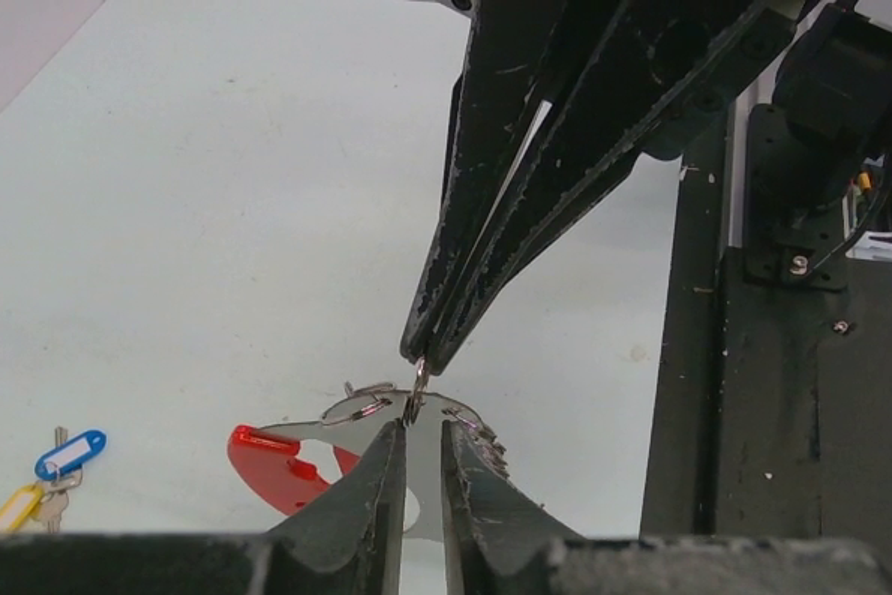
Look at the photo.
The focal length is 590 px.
Prompt: Which do the jaws come closer to, the curved red plastic tag at x=264, y=457 or the yellow tag at x=24, y=501?
Response: the curved red plastic tag

